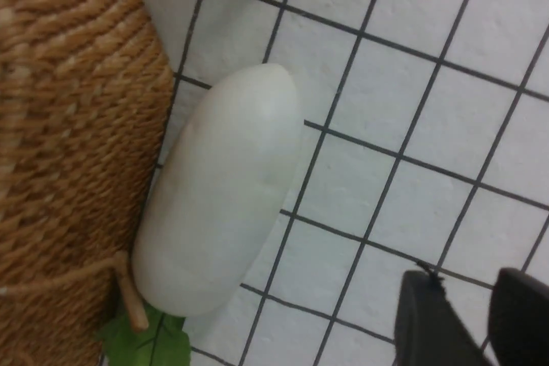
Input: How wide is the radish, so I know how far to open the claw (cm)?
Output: 5.7
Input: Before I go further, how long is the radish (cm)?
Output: 12.7
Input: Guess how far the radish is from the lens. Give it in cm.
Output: 19.4
